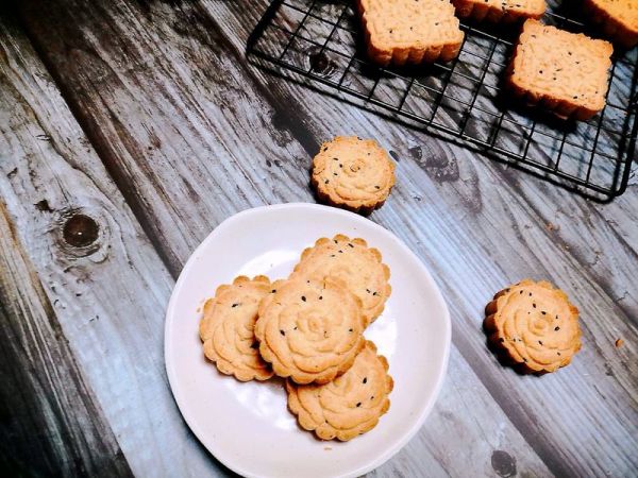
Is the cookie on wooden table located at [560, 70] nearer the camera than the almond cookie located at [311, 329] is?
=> No
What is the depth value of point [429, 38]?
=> 0.439 m
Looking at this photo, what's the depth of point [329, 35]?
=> 0.466 m
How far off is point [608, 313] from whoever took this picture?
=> 0.410 m
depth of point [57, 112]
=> 0.427 m
